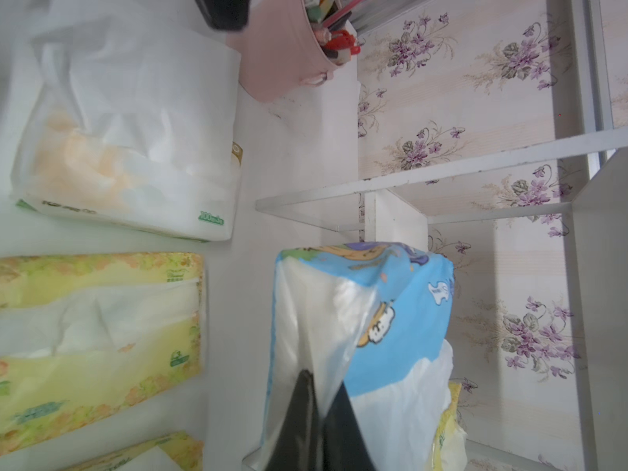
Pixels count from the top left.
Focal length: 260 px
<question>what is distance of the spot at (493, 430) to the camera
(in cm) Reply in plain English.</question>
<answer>Estimated at 46.0 cm.</answer>
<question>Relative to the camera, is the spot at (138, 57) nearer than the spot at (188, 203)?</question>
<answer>yep</answer>
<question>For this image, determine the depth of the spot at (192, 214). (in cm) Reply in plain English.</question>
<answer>The depth is 22.0 cm.</answer>
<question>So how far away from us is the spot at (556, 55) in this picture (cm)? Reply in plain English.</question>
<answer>Estimated at 43.7 cm.</answer>
